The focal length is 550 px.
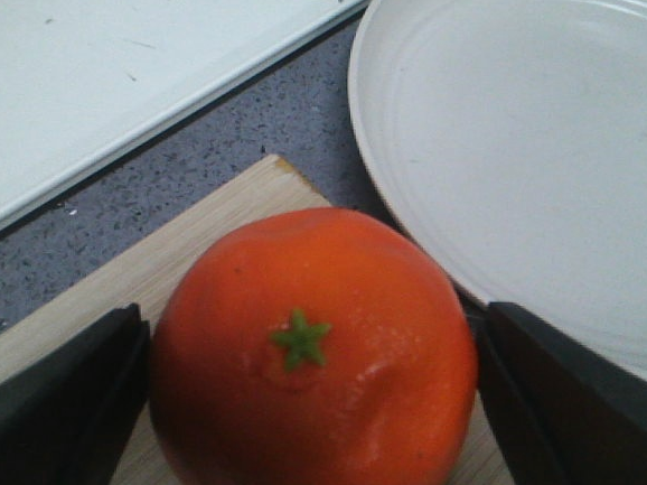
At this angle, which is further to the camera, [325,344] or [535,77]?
[535,77]

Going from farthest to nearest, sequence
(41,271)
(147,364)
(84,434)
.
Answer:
(41,271) → (147,364) → (84,434)

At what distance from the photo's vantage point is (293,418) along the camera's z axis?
0.087 m

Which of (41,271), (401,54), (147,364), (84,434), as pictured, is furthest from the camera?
(401,54)

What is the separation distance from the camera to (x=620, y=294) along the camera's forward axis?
185 mm

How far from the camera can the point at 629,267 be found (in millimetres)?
189

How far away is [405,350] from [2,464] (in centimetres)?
5.9

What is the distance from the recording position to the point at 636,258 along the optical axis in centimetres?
19.1

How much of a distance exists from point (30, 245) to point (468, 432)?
0.472 feet

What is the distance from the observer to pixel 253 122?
0.207 metres

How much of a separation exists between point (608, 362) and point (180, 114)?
6.22 inches

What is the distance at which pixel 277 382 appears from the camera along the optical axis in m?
0.088

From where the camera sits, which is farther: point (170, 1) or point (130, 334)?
point (170, 1)

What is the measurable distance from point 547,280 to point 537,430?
0.346 ft

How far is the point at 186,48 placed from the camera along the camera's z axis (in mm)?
219

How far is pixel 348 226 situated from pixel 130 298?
79 mm

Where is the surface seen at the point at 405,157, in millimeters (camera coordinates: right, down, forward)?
(30, -32, 202)

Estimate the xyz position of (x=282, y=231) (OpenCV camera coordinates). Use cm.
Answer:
(-0.8, -0.2, 10.8)

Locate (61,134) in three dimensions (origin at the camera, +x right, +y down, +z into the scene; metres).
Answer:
(-0.095, -0.039, 0.196)

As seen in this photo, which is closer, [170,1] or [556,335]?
[556,335]

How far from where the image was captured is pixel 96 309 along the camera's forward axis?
15.4 centimetres

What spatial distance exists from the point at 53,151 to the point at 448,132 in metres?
0.144

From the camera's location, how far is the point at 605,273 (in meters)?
0.187
